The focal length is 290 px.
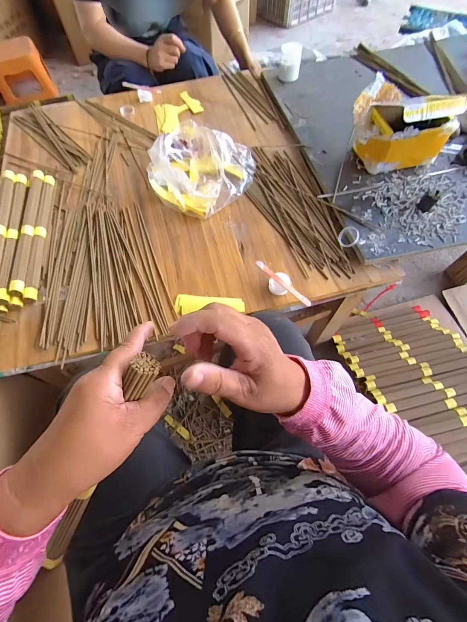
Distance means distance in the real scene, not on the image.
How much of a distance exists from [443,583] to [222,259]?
19.18 inches

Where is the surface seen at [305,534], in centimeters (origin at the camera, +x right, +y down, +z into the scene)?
(5.3, 16.7, 22.4)

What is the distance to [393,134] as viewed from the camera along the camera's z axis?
0.563 metres

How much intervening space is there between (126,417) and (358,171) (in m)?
0.676

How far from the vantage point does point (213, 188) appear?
1.954ft

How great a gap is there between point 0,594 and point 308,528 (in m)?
0.207

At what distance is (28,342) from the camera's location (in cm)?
48.5

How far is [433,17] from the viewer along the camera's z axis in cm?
131.8

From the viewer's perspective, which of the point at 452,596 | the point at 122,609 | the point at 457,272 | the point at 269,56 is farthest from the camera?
the point at 269,56

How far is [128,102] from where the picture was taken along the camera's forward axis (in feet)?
2.540

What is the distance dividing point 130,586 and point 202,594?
0.183 ft

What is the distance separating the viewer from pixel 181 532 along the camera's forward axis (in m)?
0.246

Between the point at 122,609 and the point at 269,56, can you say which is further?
the point at 269,56

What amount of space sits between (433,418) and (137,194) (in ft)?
2.780

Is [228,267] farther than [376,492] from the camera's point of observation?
Yes

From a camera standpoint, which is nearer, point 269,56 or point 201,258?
point 201,258

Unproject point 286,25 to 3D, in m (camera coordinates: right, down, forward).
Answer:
(0.332, -1.817, 1.829)

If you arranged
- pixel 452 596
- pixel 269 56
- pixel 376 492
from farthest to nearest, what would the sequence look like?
pixel 269 56
pixel 376 492
pixel 452 596

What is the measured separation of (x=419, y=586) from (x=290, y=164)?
703mm

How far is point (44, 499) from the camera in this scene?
0.178 meters

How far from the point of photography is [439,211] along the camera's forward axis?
1.926 feet

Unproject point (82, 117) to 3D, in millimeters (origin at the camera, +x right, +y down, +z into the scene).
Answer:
(-408, -524, 758)

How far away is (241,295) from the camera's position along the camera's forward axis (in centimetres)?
53.2
